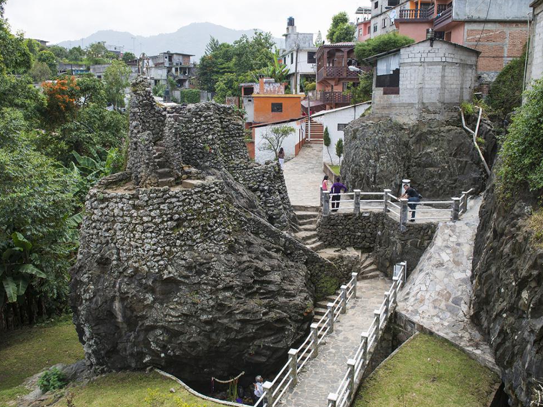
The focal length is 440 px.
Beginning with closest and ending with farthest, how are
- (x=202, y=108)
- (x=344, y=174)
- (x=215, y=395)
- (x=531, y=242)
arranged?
(x=531, y=242) < (x=215, y=395) < (x=202, y=108) < (x=344, y=174)

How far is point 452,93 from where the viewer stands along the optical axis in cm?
1944

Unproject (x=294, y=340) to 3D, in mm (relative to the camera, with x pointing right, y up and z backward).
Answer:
(672, -3992, -12902)

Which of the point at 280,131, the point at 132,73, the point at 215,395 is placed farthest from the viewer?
the point at 132,73

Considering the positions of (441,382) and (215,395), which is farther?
(215,395)

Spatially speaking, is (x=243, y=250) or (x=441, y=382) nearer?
(x=441, y=382)

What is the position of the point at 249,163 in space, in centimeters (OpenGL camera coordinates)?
(-83, 150, -1629)

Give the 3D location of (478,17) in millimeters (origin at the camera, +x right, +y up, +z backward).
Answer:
(10173, 9125, -21510)

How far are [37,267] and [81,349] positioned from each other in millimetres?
3387

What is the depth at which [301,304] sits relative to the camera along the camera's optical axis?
1327 cm

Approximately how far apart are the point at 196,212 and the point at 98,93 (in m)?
17.9

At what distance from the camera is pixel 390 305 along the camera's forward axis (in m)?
12.7

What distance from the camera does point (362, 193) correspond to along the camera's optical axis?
1678 cm

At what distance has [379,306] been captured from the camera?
14.1 m

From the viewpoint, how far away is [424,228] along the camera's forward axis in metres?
15.8

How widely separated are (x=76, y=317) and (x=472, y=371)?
34.6 ft

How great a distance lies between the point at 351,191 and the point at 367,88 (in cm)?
1127

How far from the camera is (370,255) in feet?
57.3

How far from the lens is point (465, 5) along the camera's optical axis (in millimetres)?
21744

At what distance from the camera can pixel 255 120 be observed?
3490 centimetres

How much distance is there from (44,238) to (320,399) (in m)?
12.0

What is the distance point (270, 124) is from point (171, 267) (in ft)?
68.8

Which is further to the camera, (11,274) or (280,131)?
(280,131)
